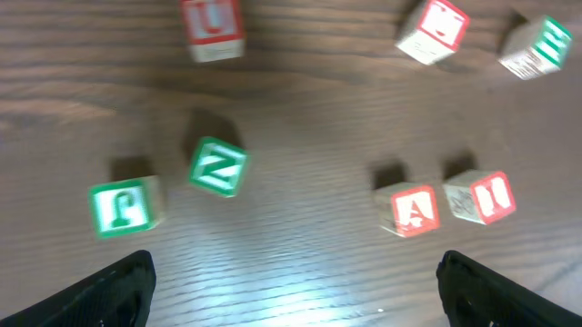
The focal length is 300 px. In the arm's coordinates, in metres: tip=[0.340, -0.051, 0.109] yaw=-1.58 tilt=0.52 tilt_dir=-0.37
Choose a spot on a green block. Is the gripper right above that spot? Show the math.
Green block: at (219, 159)
Going straight down, the gripper lands at: (258, 216)
Error right in the picture ≈ -0.026 m
Error up in the picture ≈ 0.039 m
Picture right, in the arm's axes = (cos(yaw), sin(yaw)) = (cos(-1.58), sin(-1.58)) = (-0.009, -1.000)
Picture up, in the arm's axes = (-sin(yaw), cos(yaw)) = (1.000, -0.009)
Move = error right × picture right + error up × picture up = -0.026 × (-0.009, -1.000) + 0.039 × (1.000, -0.009) = (0.039, 0.026) m
Target = tip + move = (0.340, -0.051) + (0.039, 0.026) = (0.379, -0.025) m
Length of the move = √(0.039² + 0.026²) = 0.047 m
Lined up (within 0.02 m)? 0.047 ≥ 0.02, so no
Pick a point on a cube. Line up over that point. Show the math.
Cube: at (477, 190)
Going straight down, the gripper lands at: (258, 216)
Error right in the picture ≈ 0.152 m
Error up in the picture ≈ 0.020 m
Picture right, in the arm's axes = (cos(yaw), sin(yaw)) = (cos(-1.58), sin(-1.58)) = (-0.009, -1.000)
Picture up, in the arm's axes = (-sin(yaw), cos(yaw)) = (1.000, -0.009)
Move = error right × picture right + error up × picture up = 0.152 × (-0.009, -1.000) + 0.020 × (1.000, -0.009) = (0.019, -0.152) m
Target = tip + move = (0.340, -0.051) + (0.019, -0.152) = (0.359, -0.203) m
Length of the move = √(0.019² + (-0.152)²) = 0.153 m
Lined up already (within 0.02 m)? 0.153 ≥ 0.02, so no
